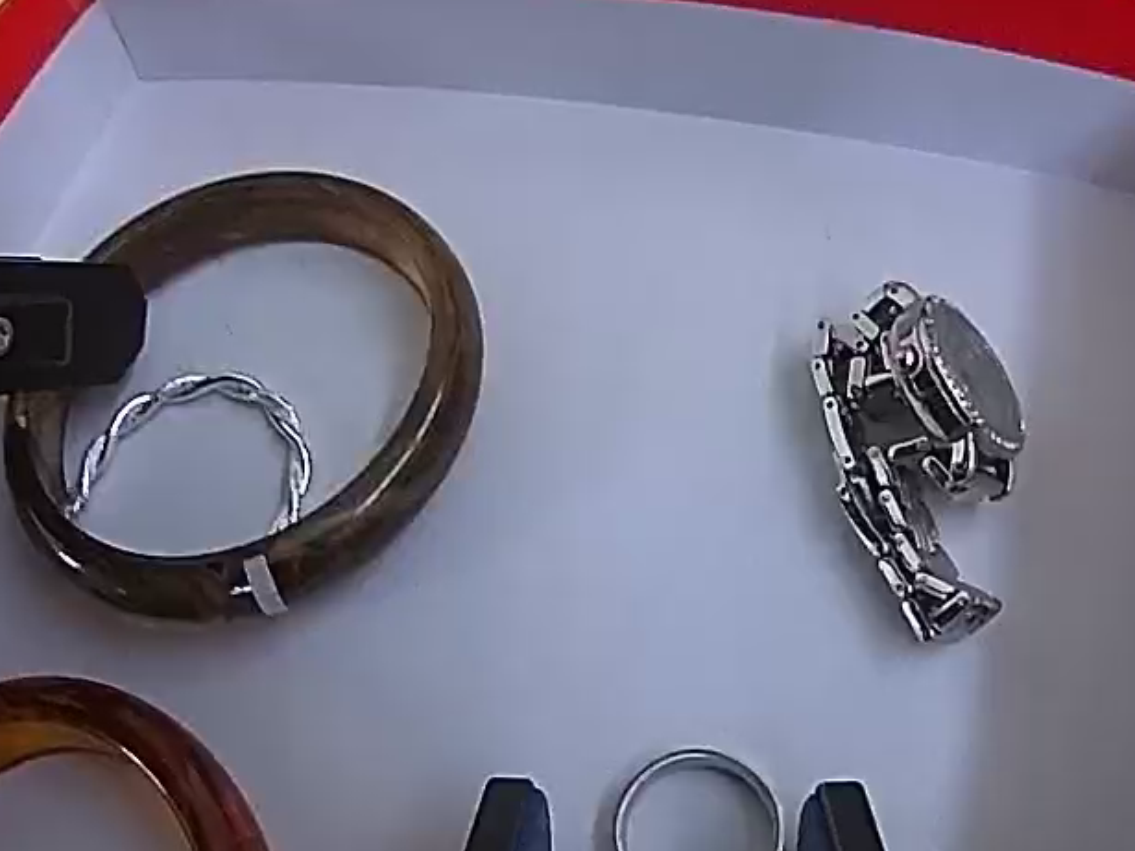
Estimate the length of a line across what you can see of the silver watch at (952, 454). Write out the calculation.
Actual span ≈ 2.5 cm
Edge pixels: (836, 480), (1024, 439)
Span in pixels = √((1024 - 836)² + (480 - 439)²) = 192 px
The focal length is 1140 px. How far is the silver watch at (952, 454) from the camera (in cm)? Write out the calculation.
Distance = focal length × actual span / span in pixels = 1140 × 2.5 / 192 = 14.8 cm
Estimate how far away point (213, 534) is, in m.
0.154
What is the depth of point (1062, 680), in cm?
13.5
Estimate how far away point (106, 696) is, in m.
0.139
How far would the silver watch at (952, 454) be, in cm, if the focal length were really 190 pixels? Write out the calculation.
Distance = focal length × actual span / span in pixels = 190 × 2.5 / 192 = 2.5 cm
